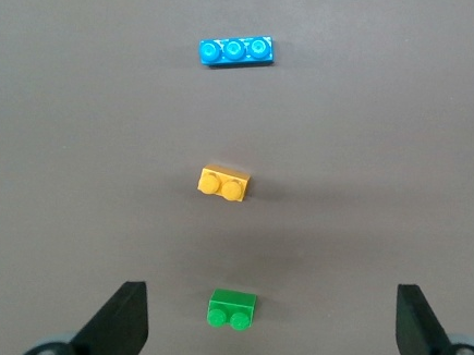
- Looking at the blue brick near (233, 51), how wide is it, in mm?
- About 33 mm.
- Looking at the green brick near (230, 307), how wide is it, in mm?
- About 62 mm.
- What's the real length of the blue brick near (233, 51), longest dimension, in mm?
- About 91 mm.
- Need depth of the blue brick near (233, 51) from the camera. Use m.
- About 0.541 m.
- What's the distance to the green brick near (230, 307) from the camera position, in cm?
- About 58.5 cm.
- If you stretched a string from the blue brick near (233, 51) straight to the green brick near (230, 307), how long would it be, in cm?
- About 35.0 cm.
